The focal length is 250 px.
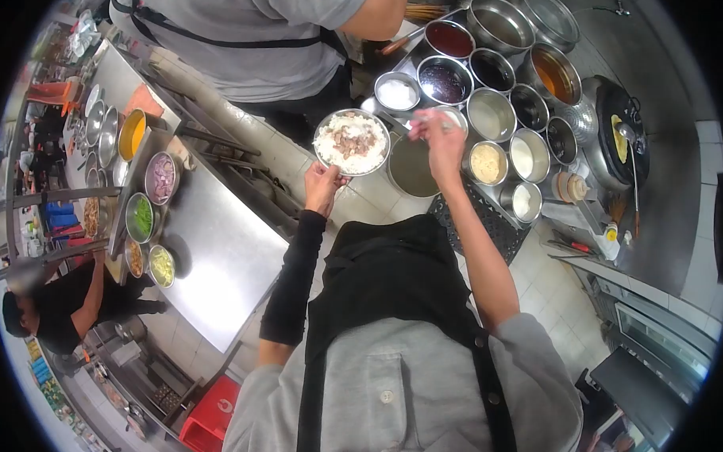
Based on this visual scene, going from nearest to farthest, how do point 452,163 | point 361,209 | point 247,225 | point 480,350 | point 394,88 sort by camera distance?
point 480,350
point 452,163
point 394,88
point 247,225
point 361,209

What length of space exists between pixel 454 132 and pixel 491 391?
38.7cm

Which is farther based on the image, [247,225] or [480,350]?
[247,225]

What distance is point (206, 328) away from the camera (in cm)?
72.8

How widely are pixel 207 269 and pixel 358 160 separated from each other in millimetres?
601

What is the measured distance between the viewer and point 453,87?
0.583 m

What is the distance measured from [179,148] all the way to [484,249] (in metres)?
0.902

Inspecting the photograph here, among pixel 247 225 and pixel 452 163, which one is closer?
pixel 452 163

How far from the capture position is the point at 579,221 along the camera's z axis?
2.438ft

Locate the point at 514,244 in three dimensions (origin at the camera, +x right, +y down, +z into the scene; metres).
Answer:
(1.091, 0.132, 1.491)

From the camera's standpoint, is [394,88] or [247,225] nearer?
[394,88]

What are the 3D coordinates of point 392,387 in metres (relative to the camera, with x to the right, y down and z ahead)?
(0.028, 0.148, 0.187)

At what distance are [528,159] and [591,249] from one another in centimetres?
77.0

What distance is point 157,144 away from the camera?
0.598 meters

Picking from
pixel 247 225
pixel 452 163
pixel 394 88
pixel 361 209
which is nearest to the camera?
pixel 452 163

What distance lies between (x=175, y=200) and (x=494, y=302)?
37.39 inches

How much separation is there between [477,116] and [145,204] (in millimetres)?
1124

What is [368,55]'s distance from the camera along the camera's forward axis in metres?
0.983

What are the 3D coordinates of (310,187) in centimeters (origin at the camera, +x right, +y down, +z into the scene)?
(-10.3, -7.8, 48.6)

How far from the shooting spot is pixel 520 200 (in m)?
0.634

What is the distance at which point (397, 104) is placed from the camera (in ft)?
1.936

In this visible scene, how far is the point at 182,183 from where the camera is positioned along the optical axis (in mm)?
650

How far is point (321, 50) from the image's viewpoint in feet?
1.677
